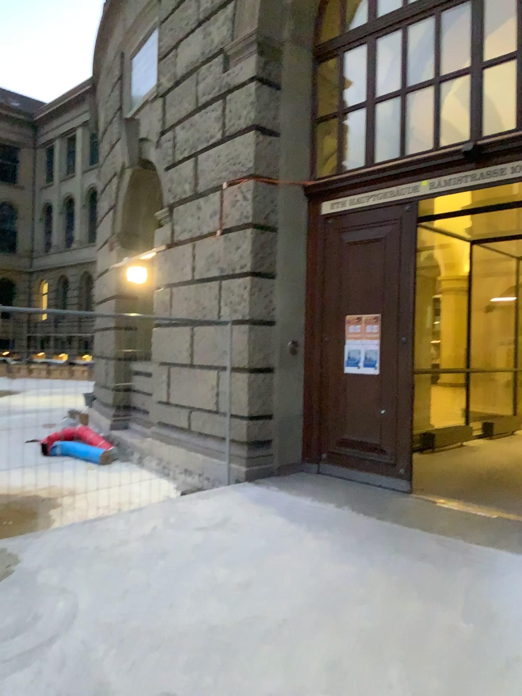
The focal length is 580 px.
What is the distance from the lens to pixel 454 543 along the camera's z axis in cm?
416

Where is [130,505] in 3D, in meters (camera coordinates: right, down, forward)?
(-1.09, 1.39, 4.88)

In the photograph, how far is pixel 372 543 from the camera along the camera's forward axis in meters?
4.12

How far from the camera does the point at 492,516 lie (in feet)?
15.6

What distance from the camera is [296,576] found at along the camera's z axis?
11.8 ft

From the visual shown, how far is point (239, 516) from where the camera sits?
4.55 m

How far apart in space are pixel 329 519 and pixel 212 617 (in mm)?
1660

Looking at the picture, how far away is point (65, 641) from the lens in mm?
2811

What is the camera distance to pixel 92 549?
398 cm

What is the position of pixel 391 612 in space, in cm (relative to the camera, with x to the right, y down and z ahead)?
(72, 149, 316)

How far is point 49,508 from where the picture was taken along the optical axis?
4516mm

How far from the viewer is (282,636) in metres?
2.88

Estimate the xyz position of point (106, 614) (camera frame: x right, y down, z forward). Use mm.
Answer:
(-833, 1484, 3129)

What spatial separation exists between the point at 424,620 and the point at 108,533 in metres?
2.29
